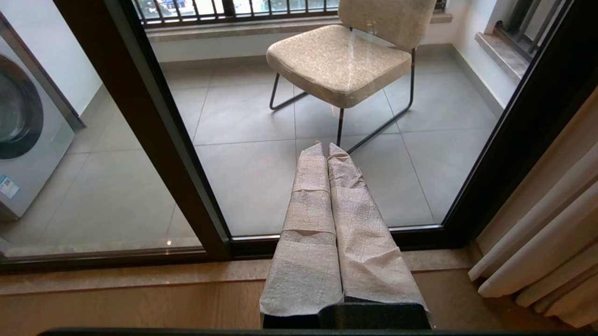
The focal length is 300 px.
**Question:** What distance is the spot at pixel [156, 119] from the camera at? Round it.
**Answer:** Approx. 71 centimetres.

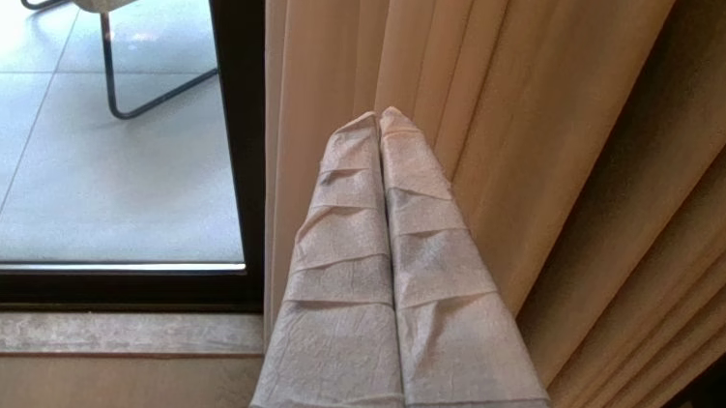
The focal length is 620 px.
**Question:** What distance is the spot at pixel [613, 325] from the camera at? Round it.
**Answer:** Approx. 68 centimetres.

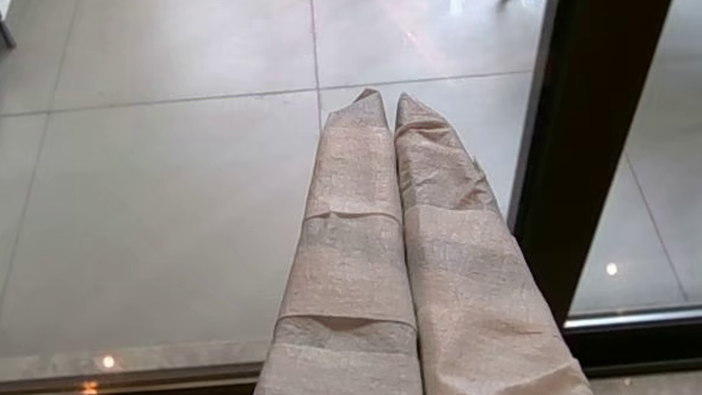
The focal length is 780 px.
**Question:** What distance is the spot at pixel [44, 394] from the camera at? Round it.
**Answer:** Approx. 119 centimetres.

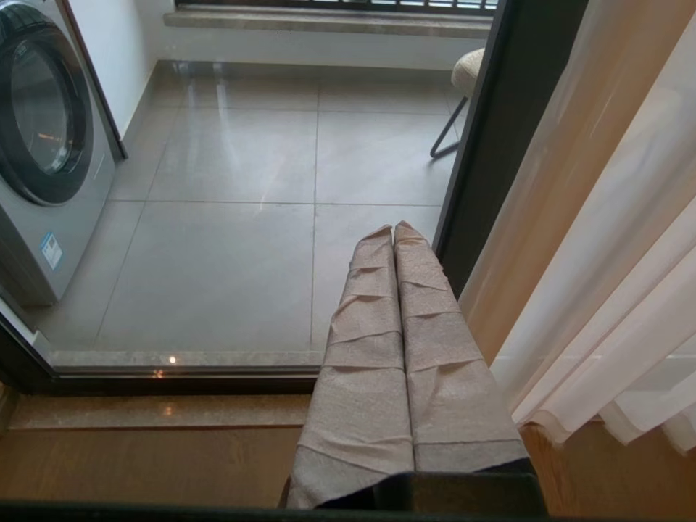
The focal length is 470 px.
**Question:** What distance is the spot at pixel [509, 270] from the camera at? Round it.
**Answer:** Approx. 59 centimetres.

